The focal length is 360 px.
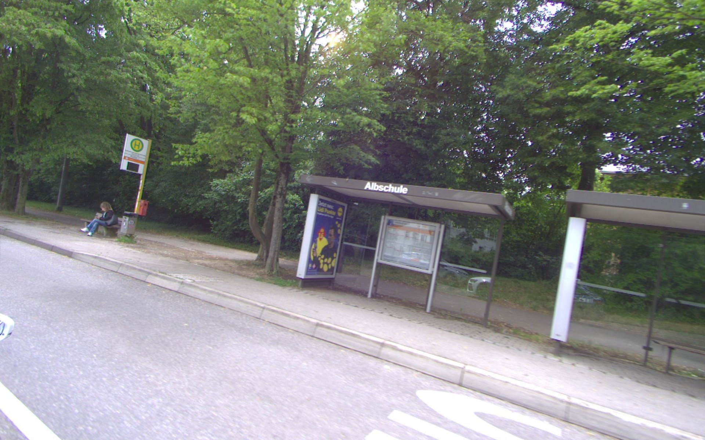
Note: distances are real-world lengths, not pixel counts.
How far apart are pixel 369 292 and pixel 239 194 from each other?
32.1ft

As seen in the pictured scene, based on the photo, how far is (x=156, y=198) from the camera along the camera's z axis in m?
22.6

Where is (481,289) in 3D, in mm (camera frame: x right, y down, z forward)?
(4362, 1954, 12423)

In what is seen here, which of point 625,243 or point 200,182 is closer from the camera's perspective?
point 625,243

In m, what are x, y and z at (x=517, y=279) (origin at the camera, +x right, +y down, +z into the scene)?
(6.46, 1.91, 14.35)

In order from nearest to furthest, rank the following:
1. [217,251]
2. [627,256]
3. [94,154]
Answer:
[627,256], [217,251], [94,154]

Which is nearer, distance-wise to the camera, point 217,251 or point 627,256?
point 627,256

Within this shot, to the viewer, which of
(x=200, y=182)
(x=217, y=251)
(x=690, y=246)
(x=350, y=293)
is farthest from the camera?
(x=200, y=182)

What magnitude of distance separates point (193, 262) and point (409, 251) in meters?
6.09

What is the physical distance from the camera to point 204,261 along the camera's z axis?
1045 cm

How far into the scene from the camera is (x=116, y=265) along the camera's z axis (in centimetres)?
751

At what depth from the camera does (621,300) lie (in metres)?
11.8

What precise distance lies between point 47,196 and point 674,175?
4060 cm

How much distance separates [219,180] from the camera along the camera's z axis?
65.0ft

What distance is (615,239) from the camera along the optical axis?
11378 millimetres

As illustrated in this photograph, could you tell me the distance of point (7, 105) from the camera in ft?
56.3

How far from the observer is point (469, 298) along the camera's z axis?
1138cm

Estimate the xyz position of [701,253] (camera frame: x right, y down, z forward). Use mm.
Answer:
(9207, 616, 9593)

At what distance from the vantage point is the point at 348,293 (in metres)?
9.10

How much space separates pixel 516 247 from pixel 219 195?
14783 mm

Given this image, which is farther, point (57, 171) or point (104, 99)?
point (57, 171)

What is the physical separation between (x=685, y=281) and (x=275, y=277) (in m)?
11.3

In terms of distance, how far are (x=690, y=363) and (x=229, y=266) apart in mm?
10298
